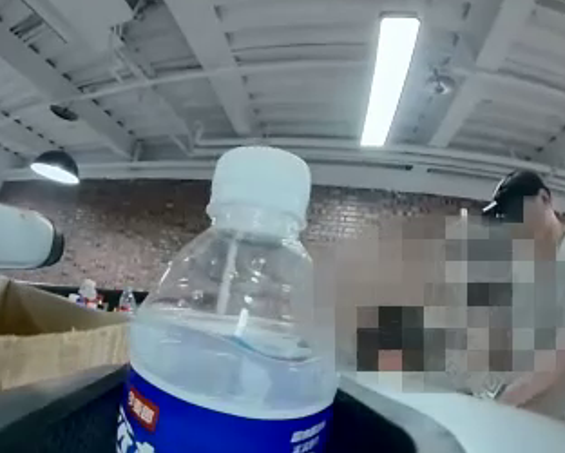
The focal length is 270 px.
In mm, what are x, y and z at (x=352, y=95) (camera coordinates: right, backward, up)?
(681, -2468, 1213)

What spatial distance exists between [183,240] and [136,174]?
1271mm

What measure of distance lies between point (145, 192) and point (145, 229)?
0.527 m

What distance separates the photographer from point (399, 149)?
255.7 centimetres

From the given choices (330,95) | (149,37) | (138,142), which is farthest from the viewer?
(138,142)

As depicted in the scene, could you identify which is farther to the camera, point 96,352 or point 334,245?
point 334,245

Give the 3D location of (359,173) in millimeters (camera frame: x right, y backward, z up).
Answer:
(878, -3120, 599)

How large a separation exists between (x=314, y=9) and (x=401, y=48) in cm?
78.0

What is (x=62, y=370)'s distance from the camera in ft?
0.665

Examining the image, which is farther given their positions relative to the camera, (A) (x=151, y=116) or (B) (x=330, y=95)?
(A) (x=151, y=116)

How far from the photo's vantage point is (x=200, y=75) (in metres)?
1.806

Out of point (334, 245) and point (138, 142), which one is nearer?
point (334, 245)

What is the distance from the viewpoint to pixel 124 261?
3161 mm

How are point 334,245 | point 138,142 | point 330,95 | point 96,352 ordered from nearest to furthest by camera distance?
point 96,352 → point 330,95 → point 334,245 → point 138,142

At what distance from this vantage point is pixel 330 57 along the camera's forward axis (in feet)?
6.760

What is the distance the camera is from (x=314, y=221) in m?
3.065

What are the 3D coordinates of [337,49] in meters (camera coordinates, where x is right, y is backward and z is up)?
(0.477, -1.975, 1.367)

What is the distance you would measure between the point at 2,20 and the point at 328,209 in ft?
12.519

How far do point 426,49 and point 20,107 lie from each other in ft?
16.150

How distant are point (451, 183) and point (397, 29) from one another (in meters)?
2.286

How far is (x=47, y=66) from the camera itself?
6.324 ft

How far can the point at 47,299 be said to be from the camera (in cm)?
40.3

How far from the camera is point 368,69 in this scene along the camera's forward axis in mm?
2135
